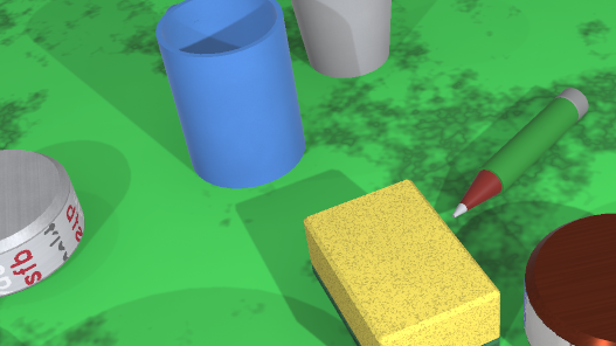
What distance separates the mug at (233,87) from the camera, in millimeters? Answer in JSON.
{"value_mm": 488}

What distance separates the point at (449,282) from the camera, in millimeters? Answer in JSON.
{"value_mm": 406}

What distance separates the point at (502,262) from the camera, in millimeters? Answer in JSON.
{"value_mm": 461}

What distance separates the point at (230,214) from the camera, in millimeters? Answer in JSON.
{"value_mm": 515}

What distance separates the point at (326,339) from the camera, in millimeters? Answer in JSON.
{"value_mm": 439}

